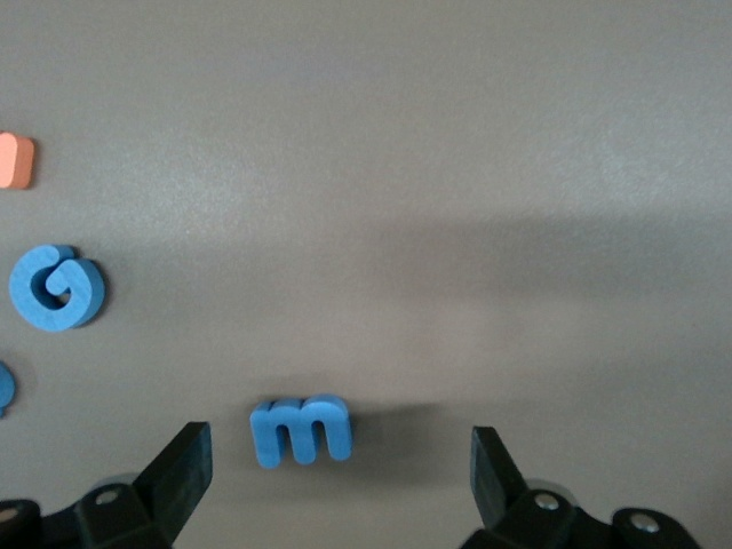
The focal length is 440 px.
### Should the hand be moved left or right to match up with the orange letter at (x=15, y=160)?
Left

